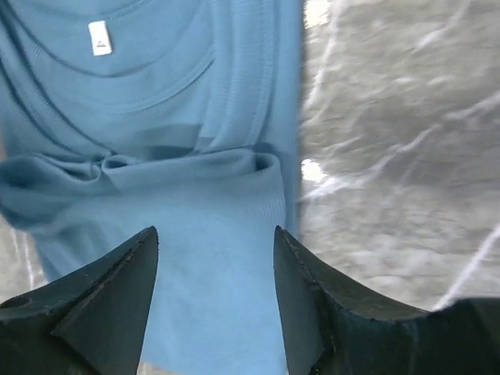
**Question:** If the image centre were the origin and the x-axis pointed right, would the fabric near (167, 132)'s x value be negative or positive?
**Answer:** Negative.

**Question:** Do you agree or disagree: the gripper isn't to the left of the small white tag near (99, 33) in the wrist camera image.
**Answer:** Agree.

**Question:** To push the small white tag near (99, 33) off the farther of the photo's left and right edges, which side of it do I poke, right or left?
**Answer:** Left.

